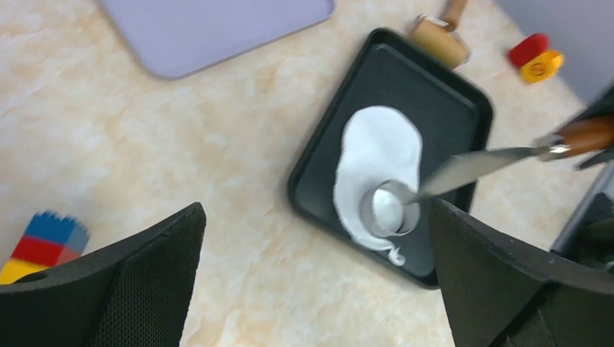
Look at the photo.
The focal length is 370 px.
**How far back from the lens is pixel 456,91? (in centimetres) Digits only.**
59.8

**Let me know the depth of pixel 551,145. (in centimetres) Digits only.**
25.5

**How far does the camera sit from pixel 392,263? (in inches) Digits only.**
18.2

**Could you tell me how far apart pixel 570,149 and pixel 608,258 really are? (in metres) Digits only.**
0.422

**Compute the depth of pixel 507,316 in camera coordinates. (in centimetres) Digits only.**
8.7

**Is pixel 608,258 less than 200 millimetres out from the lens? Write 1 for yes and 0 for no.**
0

